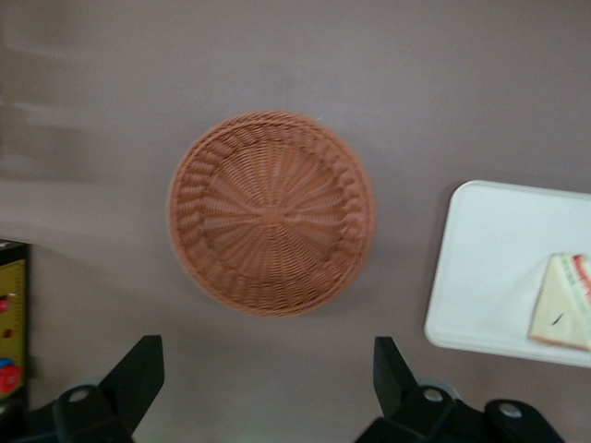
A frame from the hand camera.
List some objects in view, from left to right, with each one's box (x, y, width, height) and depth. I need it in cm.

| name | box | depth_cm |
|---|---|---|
| black yellow box | [0, 239, 29, 164] | 55.5 |
| brown wicker basket | [169, 112, 206, 205] | 54.2 |
| white tray | [425, 181, 166, 186] | 54.3 |

